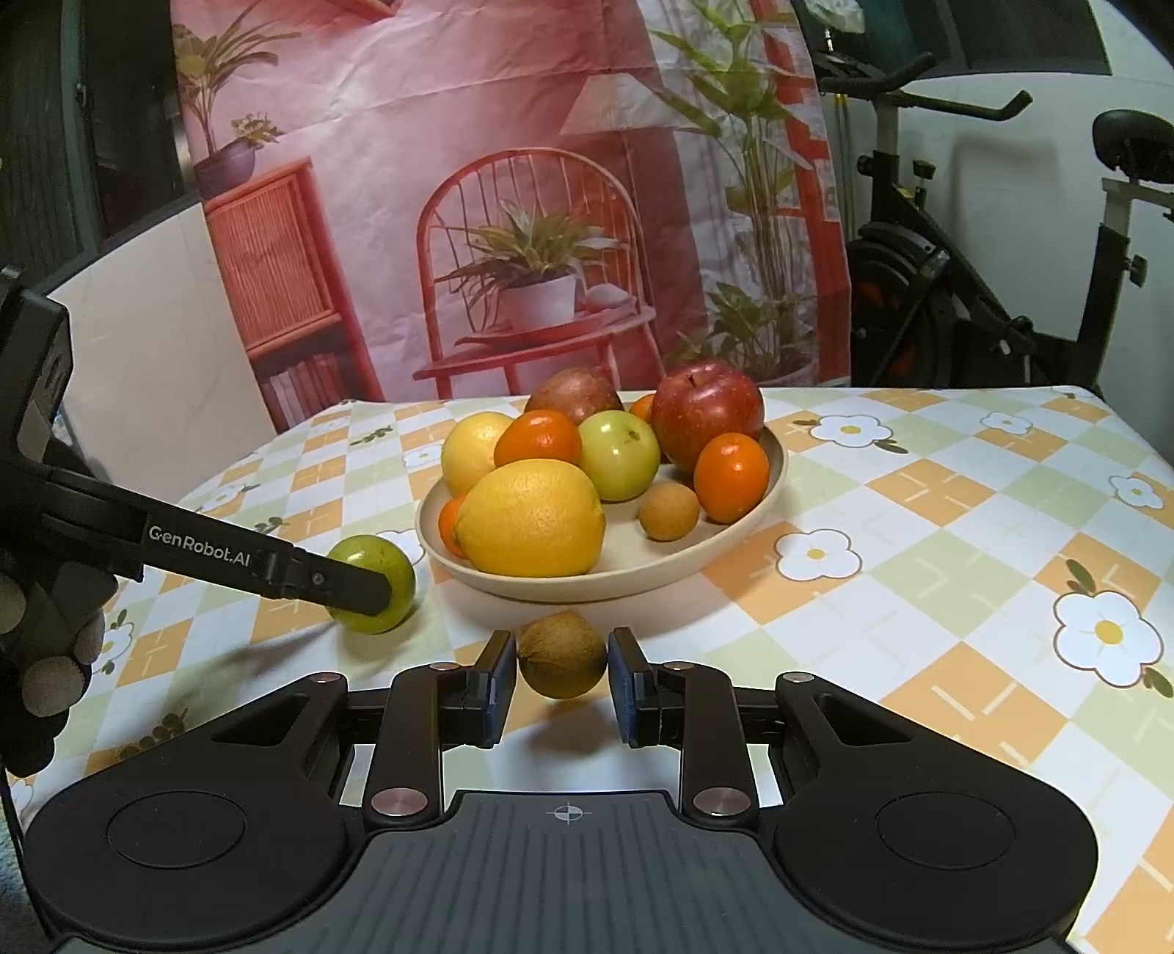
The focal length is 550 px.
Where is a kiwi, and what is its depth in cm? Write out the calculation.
Position in the image: (560, 647)
Edges: (548, 616), (575, 697)
Size in pixels = √((575 − 548)² + (697 − 616)²) = 85 px
Real size ≈ 2.3 cm
Depth = focal length × real size ÷ size in pixels = 550 × 2.3 ÷ 85 = 14.9 cm
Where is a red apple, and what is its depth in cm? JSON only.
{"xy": [706, 398], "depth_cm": 26.0}
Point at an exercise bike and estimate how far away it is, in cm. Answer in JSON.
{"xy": [927, 319], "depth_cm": 95.0}
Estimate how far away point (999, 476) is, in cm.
23.2
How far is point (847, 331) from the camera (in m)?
1.11
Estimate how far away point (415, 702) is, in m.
0.09
